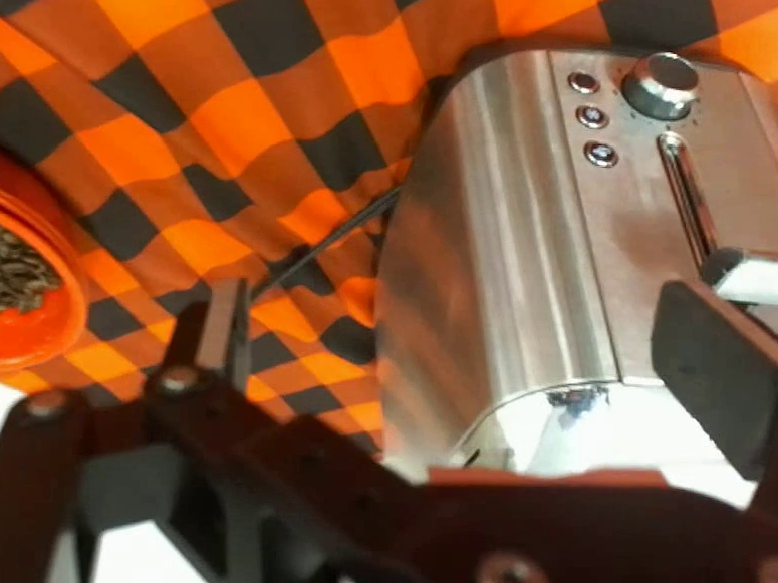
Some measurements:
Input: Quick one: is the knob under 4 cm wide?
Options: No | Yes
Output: Yes
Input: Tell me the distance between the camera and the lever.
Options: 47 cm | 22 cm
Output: 22 cm
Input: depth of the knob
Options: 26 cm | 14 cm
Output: 26 cm
